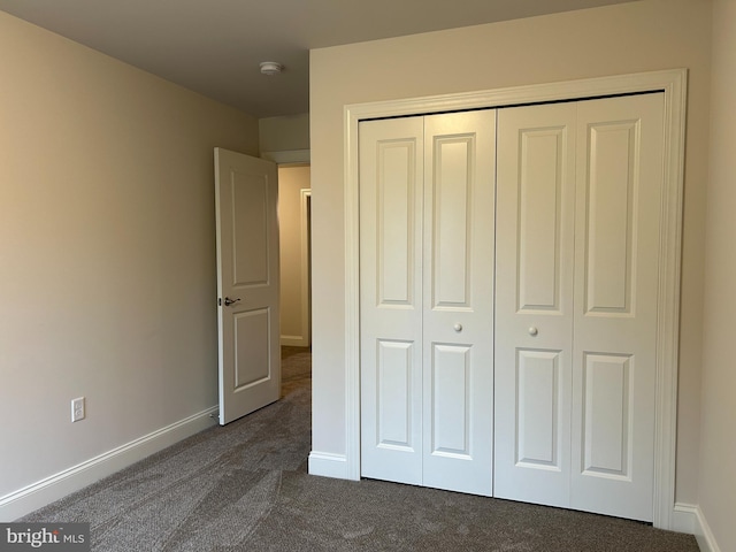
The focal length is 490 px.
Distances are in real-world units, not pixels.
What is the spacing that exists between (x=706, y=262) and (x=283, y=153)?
3.11 metres

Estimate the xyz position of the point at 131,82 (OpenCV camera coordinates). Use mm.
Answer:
(-1424, -1168, 2949)

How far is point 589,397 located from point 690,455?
18.4 inches

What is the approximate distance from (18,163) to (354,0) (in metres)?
1.74

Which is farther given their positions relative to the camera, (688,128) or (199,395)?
(199,395)

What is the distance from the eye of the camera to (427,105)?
247cm

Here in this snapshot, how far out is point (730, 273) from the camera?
180cm

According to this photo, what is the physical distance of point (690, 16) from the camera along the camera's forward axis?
6.89 feet

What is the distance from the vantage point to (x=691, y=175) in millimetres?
2109

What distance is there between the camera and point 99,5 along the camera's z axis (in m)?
2.18

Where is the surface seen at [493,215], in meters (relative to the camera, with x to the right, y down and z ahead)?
(0.62, -0.30, 2.41)

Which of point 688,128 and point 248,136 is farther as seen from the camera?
point 248,136

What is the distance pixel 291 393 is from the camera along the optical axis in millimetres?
4379

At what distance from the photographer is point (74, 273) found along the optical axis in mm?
2604

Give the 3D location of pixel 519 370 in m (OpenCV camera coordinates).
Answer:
(0.75, 0.47, 2.41)

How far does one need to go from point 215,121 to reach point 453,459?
9.39 feet

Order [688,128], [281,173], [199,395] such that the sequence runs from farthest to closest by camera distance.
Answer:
[281,173] → [199,395] → [688,128]

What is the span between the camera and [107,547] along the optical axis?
2062 millimetres

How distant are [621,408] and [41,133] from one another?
3.10m

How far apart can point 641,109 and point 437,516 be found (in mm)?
2079

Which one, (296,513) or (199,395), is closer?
(296,513)

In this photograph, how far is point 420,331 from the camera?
257 cm

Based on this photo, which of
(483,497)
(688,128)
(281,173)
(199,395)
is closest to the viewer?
(688,128)
